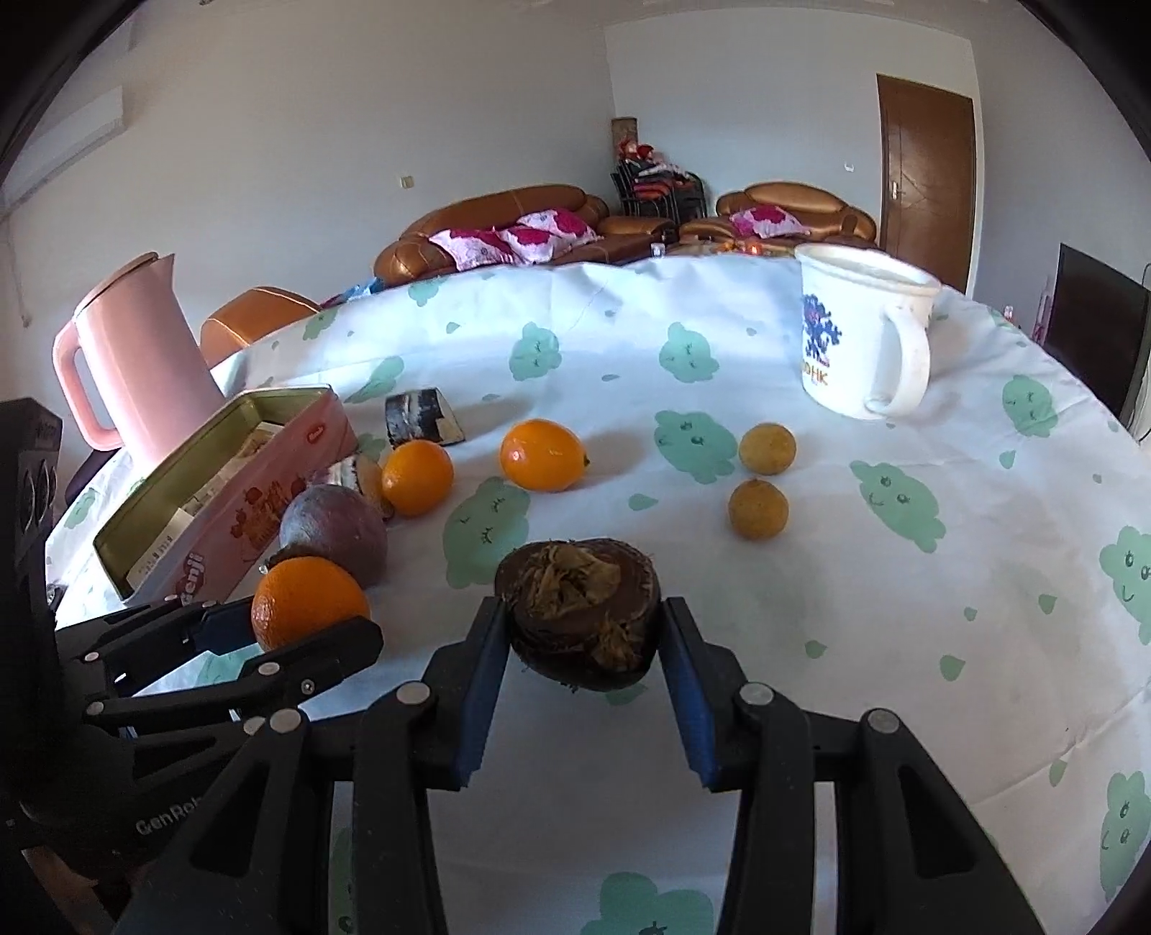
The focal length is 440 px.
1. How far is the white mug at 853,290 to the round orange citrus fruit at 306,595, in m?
0.293 m
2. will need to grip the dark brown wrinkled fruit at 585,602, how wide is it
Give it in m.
0.039 m
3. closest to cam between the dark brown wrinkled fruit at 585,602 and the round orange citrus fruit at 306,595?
the dark brown wrinkled fruit
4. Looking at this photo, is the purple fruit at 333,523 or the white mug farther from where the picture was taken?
the white mug
